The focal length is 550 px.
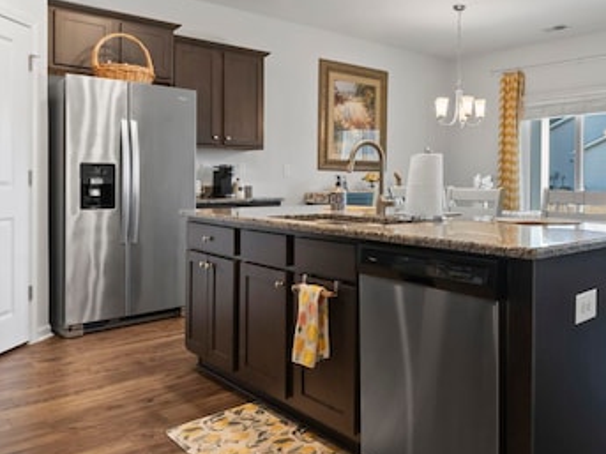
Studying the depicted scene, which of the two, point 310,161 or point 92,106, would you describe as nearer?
point 92,106

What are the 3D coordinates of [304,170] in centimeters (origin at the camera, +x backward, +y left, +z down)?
(-583, -4, -60)

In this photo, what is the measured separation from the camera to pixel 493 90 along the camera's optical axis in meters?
6.53

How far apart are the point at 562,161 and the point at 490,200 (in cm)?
340

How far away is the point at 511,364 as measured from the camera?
152 cm

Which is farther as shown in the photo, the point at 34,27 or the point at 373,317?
the point at 34,27

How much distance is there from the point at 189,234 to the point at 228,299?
549 mm

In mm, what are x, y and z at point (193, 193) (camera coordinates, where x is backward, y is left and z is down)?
(-4427, 812, -273)

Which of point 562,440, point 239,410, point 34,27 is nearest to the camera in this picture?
point 562,440

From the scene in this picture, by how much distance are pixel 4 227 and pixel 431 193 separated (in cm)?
265

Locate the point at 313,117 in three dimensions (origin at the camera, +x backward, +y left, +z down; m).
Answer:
(-5.83, -0.13, -1.17)

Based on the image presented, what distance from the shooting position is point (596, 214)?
2.51 metres

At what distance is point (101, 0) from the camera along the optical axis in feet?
14.9

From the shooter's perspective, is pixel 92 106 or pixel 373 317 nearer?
pixel 373 317

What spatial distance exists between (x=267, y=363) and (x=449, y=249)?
1.23 m

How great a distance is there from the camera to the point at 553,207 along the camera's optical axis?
2.61 metres

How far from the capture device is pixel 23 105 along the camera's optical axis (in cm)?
370

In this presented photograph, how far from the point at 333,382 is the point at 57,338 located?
248 centimetres

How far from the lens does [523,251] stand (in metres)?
1.43

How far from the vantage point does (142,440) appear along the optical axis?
8.15ft

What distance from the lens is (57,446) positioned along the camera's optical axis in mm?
2481

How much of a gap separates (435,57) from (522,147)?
1672 millimetres

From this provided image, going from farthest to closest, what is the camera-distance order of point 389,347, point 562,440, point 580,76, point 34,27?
1. point 580,76
2. point 34,27
3. point 389,347
4. point 562,440
